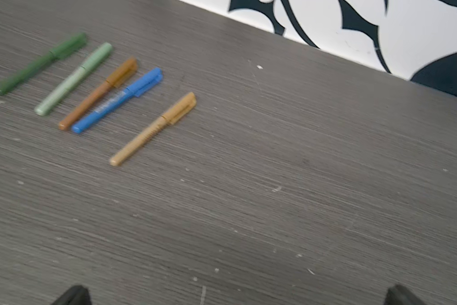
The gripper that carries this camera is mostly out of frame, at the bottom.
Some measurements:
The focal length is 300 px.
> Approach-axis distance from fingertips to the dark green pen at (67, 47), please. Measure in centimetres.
~36.5 centimetres.
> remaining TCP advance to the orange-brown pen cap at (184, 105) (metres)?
~0.306 metres.
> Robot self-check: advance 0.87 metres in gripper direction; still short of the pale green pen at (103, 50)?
No.
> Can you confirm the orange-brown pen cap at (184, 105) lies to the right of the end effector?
No.
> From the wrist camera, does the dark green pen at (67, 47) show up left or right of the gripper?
Left.
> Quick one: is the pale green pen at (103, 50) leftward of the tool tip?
Yes.
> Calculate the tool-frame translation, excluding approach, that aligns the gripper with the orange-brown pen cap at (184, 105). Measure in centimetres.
Left 6.8 centimetres and down 6.9 centimetres.
